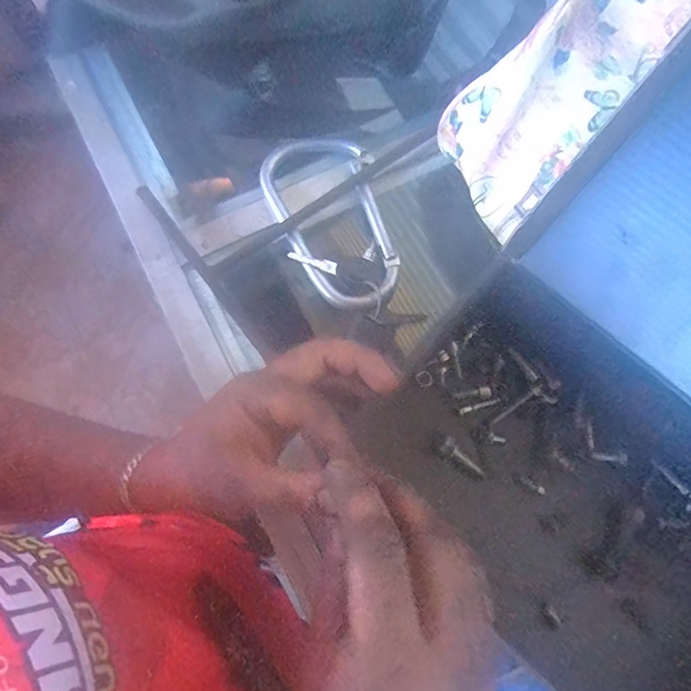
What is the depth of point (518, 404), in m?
0.334
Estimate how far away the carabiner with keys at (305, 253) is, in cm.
36.5
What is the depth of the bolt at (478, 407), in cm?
33.4
